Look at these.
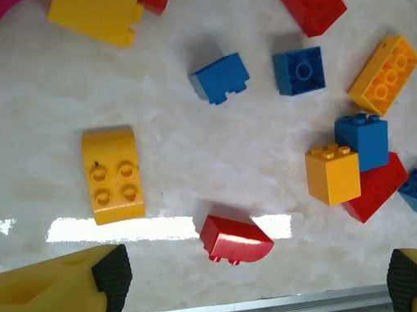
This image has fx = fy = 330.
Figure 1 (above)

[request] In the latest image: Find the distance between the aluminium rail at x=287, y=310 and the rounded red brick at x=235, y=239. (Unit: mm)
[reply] 133
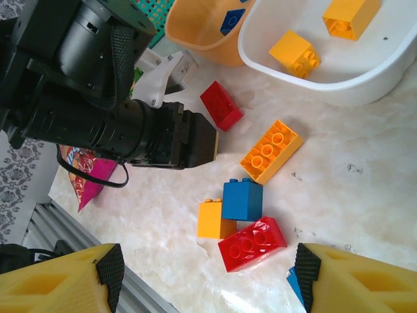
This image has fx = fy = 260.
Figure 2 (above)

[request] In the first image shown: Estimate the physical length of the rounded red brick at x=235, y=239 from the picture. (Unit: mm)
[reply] 55
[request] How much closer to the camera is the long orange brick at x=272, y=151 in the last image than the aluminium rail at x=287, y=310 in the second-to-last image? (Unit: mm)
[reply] 51
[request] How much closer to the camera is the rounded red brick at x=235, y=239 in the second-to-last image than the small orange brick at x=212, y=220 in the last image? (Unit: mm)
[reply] 43
